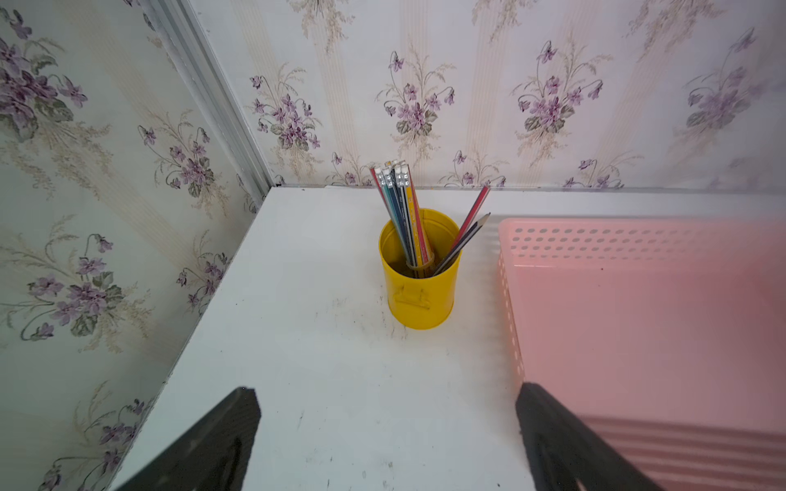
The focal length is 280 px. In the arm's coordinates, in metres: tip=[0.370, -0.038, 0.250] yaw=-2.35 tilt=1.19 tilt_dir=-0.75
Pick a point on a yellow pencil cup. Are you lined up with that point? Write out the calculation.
Yellow pencil cup: pixel (418, 299)
Where the gripper would land if lowered straight down: (408, 463)
Gap right in the image ~ 0.019 m
Gap up in the image ~ 0.122 m
Image right, in the arm's axes = (cos(yaw), sin(yaw)) = (cos(-2.35), sin(-2.35)) = (-0.703, -0.711)
Image up, in the arm's axes = (-sin(yaw), cos(yaw)) = (0.711, -0.703)
Move = gap right * image right + gap up * image up = 0.019 * (-0.703, -0.711) + 0.122 * (0.711, -0.703) = (0.073, -0.099) m
Goal = tip + move = (0.370, -0.038) + (0.073, -0.099) = (0.443, -0.137) m
Length of the move = sqrt(0.073**2 + (-0.099)**2) = 0.123 m
Lined up (within 0.02 m)? 0.123 >= 0.02, so no
